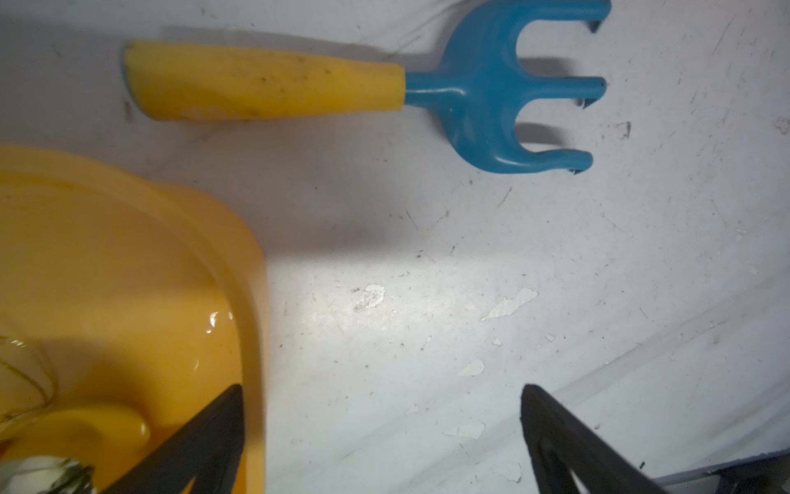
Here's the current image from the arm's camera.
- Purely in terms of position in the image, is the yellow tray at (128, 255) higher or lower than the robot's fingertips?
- higher
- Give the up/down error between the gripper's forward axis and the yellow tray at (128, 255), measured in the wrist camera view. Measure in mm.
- up 27 millimetres
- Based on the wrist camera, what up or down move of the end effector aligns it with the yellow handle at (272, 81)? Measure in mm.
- up 92 millimetres
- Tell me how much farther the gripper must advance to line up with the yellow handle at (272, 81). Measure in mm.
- 56 millimetres
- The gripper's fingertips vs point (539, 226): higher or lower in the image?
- lower
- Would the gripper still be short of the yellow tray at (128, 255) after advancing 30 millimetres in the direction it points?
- yes
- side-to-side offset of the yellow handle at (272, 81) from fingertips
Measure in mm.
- left 44 millimetres
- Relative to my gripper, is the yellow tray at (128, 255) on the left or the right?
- left
